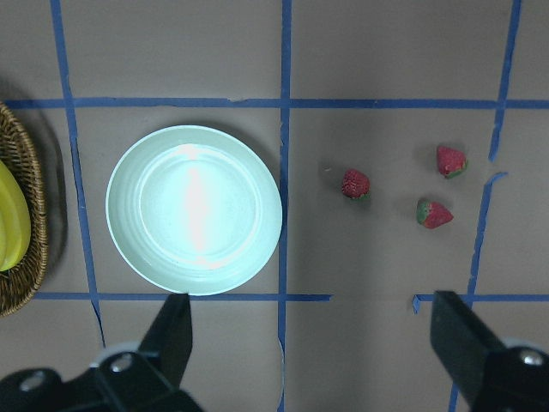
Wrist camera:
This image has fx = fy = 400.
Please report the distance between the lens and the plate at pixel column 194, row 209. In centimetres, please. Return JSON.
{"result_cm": 46.6}
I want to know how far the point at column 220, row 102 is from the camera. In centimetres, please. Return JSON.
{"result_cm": 43.8}
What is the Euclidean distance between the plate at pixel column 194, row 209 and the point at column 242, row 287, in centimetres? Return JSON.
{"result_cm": 11.7}
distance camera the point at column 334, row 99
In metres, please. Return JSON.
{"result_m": 0.438}
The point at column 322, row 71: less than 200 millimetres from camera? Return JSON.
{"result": false}
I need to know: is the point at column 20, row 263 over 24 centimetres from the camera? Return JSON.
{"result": true}
